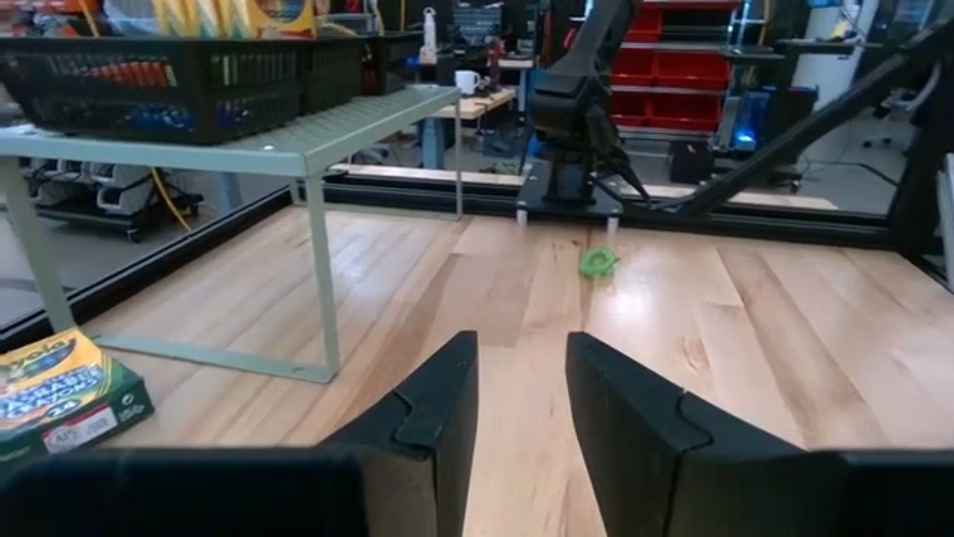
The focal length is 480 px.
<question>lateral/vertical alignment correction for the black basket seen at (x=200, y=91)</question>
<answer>6.2 inches to the left, 2.3 inches up</answer>
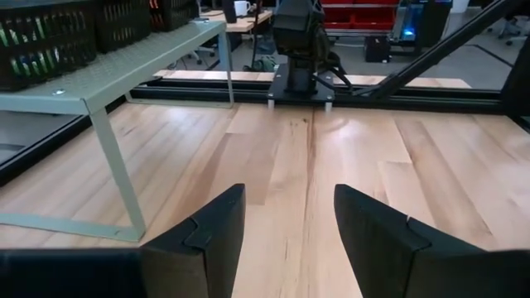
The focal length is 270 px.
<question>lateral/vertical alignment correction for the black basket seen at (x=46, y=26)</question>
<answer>7.1 inches to the left, 3.0 inches up</answer>
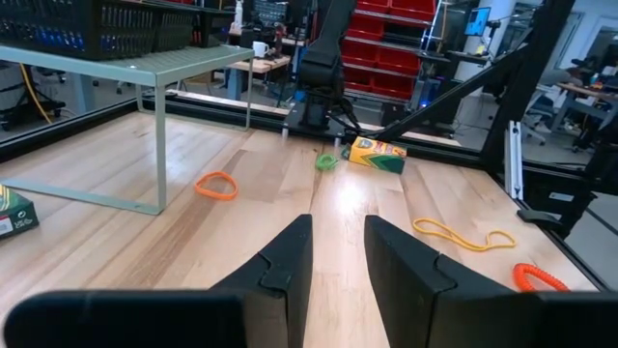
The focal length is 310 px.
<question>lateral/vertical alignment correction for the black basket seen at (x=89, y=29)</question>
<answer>7.9 inches to the left, 3.3 inches up</answer>
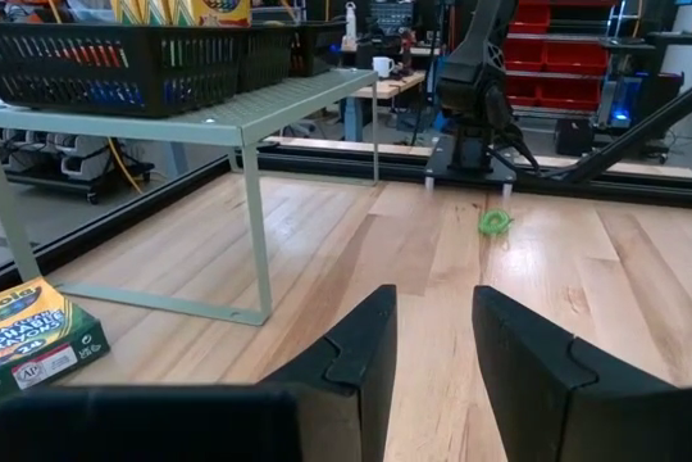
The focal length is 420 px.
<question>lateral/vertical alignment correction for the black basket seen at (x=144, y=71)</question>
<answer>6.4 inches to the left, 2.5 inches up</answer>
